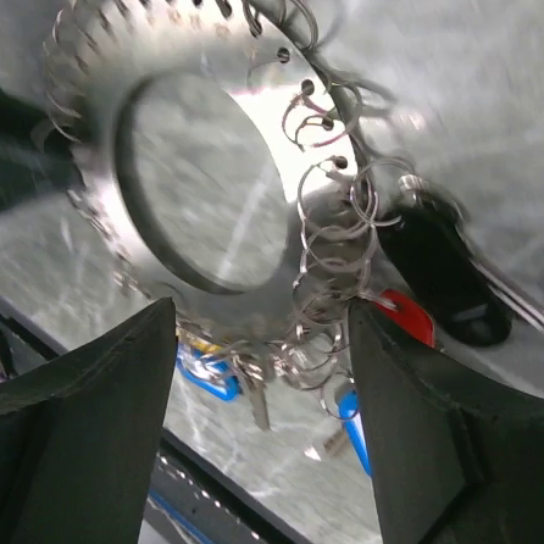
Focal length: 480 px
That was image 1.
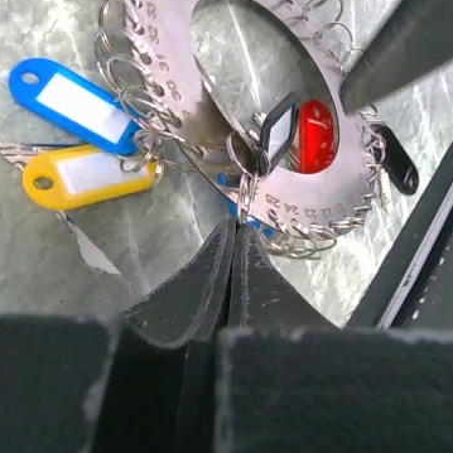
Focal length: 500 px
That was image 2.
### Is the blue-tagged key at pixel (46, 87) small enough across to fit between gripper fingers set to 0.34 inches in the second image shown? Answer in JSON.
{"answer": false}

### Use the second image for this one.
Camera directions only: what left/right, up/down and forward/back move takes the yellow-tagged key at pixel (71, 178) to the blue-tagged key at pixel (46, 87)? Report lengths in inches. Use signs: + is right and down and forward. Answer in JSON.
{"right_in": -0.4, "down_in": -1.2, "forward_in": 0.1}

